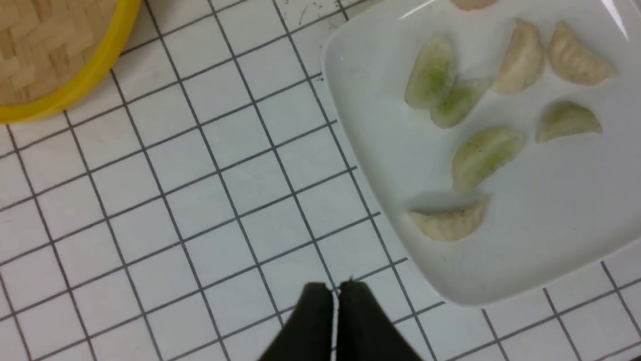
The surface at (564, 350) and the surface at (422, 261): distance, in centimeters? 12.4 centimeters.
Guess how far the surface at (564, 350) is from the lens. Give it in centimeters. 37.9 centimeters.
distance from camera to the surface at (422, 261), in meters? 0.378 meters.
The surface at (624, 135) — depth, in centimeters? 38.9 centimeters.
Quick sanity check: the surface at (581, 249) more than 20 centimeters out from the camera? Yes.
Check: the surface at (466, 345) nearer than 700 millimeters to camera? Yes.
